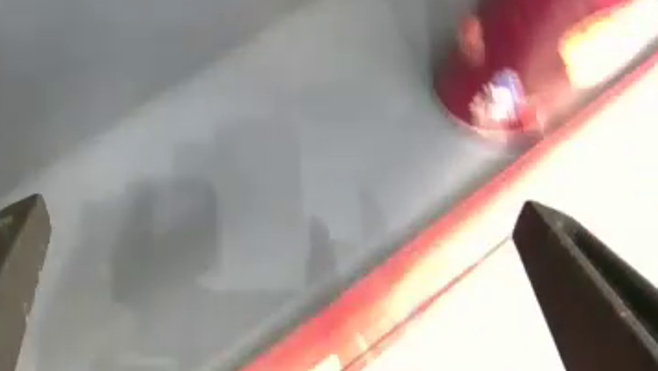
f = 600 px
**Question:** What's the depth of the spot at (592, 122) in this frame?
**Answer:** around 34.1 centimeters

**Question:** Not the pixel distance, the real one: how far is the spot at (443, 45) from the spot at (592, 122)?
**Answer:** around 8.7 centimeters

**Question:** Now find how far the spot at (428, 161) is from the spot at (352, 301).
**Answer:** around 8.5 centimeters

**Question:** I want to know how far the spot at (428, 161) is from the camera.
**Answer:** around 32.3 centimeters

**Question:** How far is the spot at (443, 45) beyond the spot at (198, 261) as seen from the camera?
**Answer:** around 6.5 centimeters

